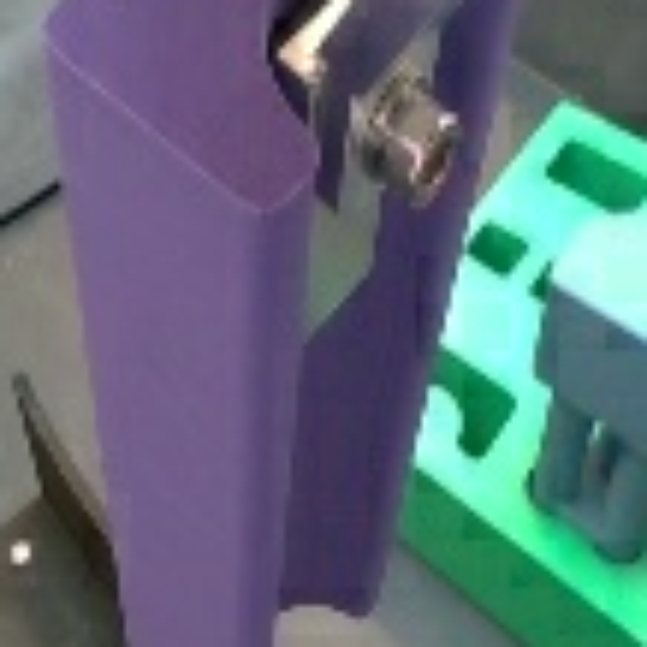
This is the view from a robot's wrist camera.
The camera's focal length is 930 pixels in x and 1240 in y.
(1) The spot at pixel [216, 608] or the spot at pixel [44, 133]: which one is nearer the camera?
Solution: It looks like the spot at pixel [216, 608] is nearer.
(2) Between the spot at pixel [240, 305] and the spot at pixel [382, 626], what's closest to the camera?
Solution: The spot at pixel [240, 305] is the nearer one.
(3) Which is closer to the camera if you compare the spot at pixel [572, 620] and the spot at pixel [537, 270]?
Solution: The spot at pixel [572, 620] is nearer.
(4) Please estimate how far the spot at pixel [572, 620] lies from the spot at pixel [109, 394]. Give it in centimeters.
Solution: Just about 31.7 cm.
